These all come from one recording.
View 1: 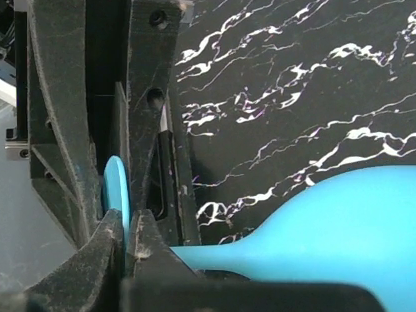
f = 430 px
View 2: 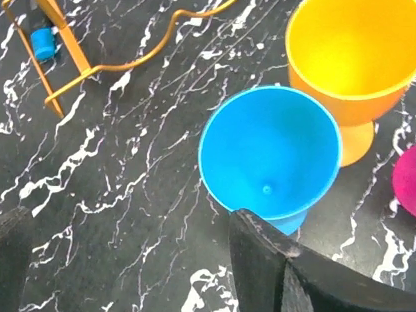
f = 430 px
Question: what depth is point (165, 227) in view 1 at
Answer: 49.9cm

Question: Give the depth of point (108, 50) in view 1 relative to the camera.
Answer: 19.2cm

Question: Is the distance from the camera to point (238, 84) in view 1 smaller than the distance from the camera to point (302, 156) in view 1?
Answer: no

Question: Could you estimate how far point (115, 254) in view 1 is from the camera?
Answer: 9.9cm

